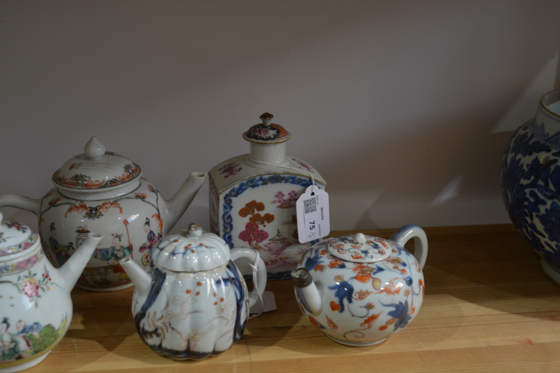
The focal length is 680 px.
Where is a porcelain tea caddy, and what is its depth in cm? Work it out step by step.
Pixel: (262, 198)
Opposite edges: (261, 116), (269, 279)
Apparent size = sqrt((269 - 261)**2 + (279 - 116)**2) = 163 px
True size ~ 13.7 cm
Distance from the camera = focal length * true size / apparent size = 680 * 13.7 / 163 = 57.2 cm
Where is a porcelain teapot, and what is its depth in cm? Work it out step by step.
Pixel: (193, 294)
Opposite edges: (146, 344), (238, 247)
Apparent size = sqrt((238 - 146)**2 + (344 - 247)**2) = 134 px
True size ~ 9.5 cm
Distance from the camera = focal length * true size / apparent size = 680 * 9.5 / 134 = 48.2 cm
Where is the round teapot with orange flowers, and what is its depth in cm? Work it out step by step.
Pixel: (362, 285)
Opposite edges: (299, 307), (425, 262)
Apparent size = sqrt((425 - 299)**2 + (307 - 262)**2) = 134 px
True size ~ 9.7 cm
Distance from the camera = focal length * true size / apparent size = 680 * 9.7 / 134 = 49.2 cm
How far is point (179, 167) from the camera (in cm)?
67.4
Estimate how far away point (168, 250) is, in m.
0.489
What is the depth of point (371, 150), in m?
0.684
